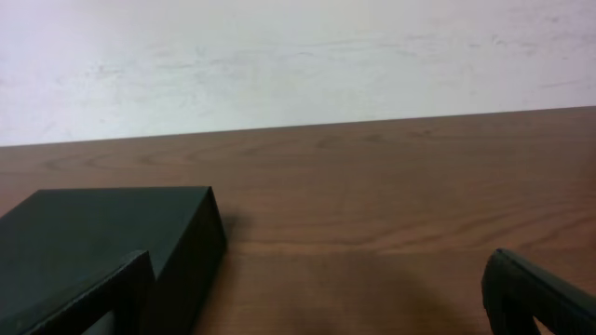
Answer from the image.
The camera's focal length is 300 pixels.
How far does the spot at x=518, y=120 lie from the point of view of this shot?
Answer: 53.0 cm
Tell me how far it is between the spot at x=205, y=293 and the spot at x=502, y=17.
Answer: 61.5 cm
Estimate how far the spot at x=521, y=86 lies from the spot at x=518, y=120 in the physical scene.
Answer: 8.2 cm
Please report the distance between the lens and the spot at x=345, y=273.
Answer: 29.3 cm
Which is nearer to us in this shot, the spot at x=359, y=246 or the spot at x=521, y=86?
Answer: The spot at x=359, y=246
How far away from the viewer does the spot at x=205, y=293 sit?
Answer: 28.6 cm
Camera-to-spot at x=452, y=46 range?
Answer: 53.3 cm
